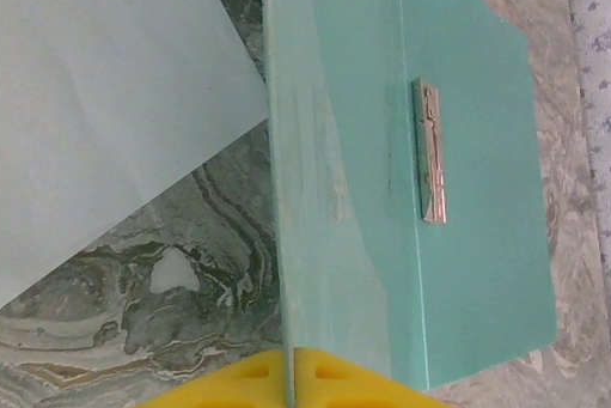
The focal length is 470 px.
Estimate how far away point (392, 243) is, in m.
0.28
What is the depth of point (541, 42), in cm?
51.9
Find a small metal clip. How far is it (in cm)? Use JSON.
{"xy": [426, 93], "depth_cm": 31.2}
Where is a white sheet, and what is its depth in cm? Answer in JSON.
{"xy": [75, 69], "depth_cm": 16.9}
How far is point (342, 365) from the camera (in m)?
0.08
